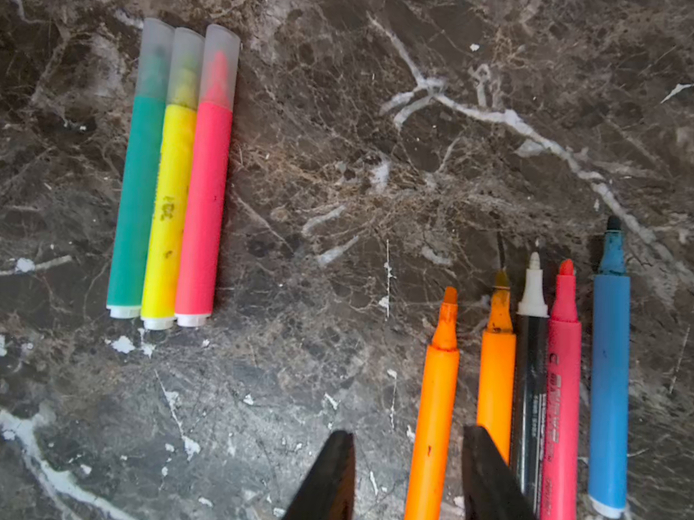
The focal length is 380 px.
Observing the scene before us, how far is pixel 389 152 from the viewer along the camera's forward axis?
18.5cm

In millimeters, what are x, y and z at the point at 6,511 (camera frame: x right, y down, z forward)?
(-161, 112, 219)

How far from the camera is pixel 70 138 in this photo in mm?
216

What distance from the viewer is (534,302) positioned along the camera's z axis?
0.161 m

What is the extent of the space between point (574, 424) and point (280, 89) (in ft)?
0.666

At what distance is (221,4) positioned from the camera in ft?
0.662

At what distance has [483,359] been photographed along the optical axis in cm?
16.6

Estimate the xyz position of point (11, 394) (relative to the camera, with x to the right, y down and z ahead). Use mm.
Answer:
(-161, 60, 219)

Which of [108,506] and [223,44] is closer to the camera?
[223,44]

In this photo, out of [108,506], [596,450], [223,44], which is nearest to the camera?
[596,450]

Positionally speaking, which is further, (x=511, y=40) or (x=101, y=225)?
(x=101, y=225)

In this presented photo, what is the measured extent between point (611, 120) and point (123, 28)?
25.4 cm

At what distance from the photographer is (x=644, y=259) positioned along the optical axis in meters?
0.162

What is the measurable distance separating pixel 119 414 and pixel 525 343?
19.7 centimetres

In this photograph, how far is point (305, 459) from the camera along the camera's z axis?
19.2 cm

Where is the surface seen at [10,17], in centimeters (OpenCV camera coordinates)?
(-17.4, -12.0, 22.2)

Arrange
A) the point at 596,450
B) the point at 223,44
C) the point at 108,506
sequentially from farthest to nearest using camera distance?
the point at 108,506, the point at 223,44, the point at 596,450

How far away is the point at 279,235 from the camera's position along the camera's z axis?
0.640 ft

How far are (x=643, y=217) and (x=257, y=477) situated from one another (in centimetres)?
22.0

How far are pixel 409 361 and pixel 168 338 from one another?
0.119 meters

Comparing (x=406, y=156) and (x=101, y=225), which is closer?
(x=406, y=156)

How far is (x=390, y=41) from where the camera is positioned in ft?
0.607

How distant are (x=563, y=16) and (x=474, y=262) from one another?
0.125 meters
